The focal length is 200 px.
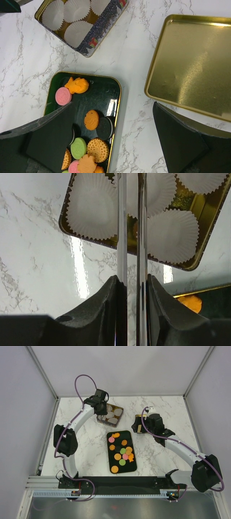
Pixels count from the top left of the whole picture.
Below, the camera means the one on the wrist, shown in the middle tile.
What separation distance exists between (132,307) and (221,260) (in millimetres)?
154

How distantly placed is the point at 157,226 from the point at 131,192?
54mm

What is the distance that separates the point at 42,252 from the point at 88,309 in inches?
8.66

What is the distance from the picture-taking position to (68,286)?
0.30 m

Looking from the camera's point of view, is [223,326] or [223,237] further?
[223,237]

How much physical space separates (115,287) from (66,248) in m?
0.18

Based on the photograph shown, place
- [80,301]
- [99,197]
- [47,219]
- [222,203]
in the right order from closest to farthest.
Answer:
[222,203] < [99,197] < [47,219] < [80,301]

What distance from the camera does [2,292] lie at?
0.30m

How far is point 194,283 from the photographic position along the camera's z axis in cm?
29.9

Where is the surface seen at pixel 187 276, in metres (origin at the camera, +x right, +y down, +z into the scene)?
(0.109, 0.025, 0.296)

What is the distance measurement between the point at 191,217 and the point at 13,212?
229mm

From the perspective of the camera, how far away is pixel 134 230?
0.24 meters

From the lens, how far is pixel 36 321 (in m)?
0.04

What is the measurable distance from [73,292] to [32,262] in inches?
2.79

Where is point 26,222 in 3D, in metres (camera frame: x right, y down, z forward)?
(-0.117, -0.050, 0.275)

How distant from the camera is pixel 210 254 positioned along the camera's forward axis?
0.29m

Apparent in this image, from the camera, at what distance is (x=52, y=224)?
27.6 centimetres

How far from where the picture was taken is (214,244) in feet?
0.93

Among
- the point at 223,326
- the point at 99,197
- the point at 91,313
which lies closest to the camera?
the point at 223,326

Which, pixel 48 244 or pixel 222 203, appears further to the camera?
pixel 48 244

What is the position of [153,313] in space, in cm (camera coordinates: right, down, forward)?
(1.9, 2.7, 9.8)

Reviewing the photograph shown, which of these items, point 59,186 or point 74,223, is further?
point 59,186

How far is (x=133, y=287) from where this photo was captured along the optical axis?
30.0 centimetres
